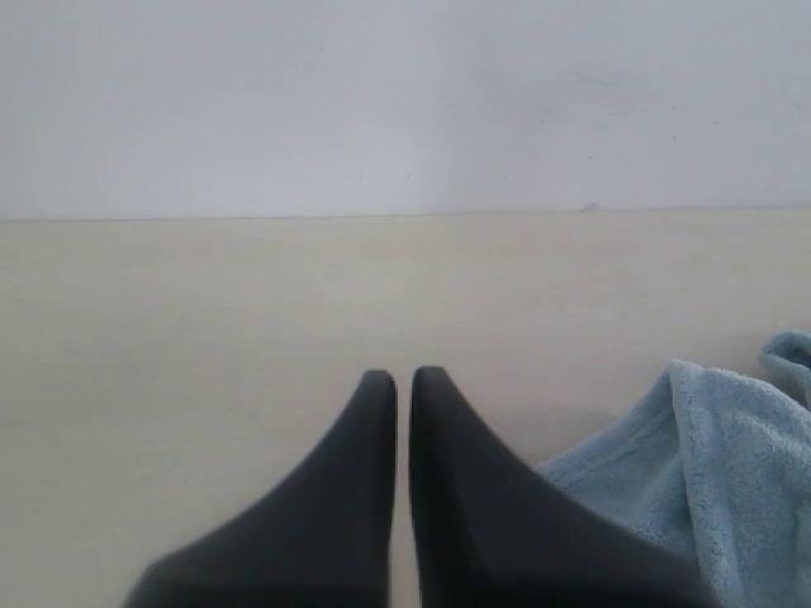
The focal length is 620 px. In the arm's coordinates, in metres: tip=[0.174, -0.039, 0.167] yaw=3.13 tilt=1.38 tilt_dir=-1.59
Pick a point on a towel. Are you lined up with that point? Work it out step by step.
Towel: at (679, 499)
Spot straight below the gripper: below the picture
Offset right in the picture: about 0.167 m
Offset up in the picture: about 0.153 m
Picture right, in the arm's axes = (cos(yaw), sin(yaw)) = (cos(3.13), sin(3.13)) = (-1.000, 0.012)
Picture up, in the arm's axes = (-sin(yaw), cos(yaw)) = (-0.012, -1.000)
Move = offset right * picture right + offset up * picture up = 0.167 * (-1.000, 0.012) + 0.153 * (-0.012, -1.000) = (-0.169, -0.151) m
Goal = tip + move = (0.174, -0.039) + (-0.169, -0.151) = (0.005, -0.190) m
Length of the move = sqrt((-0.169)^2 + (-0.151)^2) = 0.227 m
Lined up (within 0.02 m)? 0.227 >= 0.02, so no
